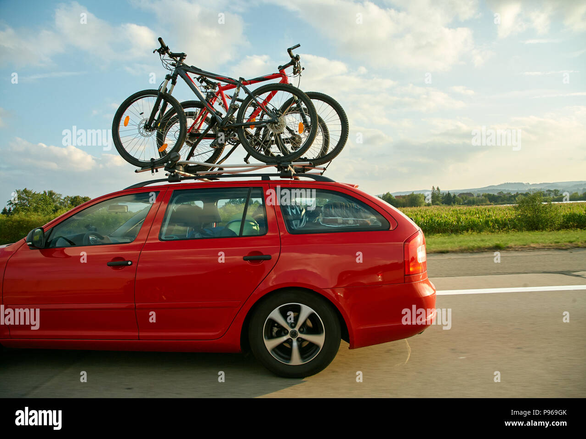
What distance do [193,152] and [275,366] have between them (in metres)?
3.09

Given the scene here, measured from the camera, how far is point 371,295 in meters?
3.85

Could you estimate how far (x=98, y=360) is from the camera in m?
4.44

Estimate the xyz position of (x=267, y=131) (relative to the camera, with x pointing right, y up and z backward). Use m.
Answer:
(-0.31, 1.06, -5.64)

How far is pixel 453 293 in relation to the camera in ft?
23.9

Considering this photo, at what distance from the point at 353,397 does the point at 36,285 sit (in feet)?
9.36

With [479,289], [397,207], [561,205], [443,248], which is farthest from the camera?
[561,205]

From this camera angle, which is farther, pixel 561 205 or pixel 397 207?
pixel 561 205

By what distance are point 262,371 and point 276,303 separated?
2.35 ft

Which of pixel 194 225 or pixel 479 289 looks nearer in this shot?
pixel 194 225

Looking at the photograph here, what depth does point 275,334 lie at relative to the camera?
12.7ft

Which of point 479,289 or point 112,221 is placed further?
point 479,289

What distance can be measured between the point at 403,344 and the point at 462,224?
21981 mm

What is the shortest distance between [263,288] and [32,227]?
13.8 metres

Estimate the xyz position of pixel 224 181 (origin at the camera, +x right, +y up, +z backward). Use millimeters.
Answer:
(-644, 363, -4411)

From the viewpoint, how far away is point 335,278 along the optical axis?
384 cm

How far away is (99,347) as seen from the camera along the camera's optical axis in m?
4.01

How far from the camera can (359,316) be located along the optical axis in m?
3.85

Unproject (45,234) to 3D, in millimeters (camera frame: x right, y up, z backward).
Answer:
(-2260, -136, -4244)

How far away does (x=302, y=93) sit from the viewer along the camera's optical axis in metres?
5.43

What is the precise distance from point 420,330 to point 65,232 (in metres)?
3.30

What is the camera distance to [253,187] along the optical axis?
4.30 m

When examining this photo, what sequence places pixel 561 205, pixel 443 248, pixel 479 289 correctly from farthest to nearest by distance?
pixel 561 205 → pixel 443 248 → pixel 479 289
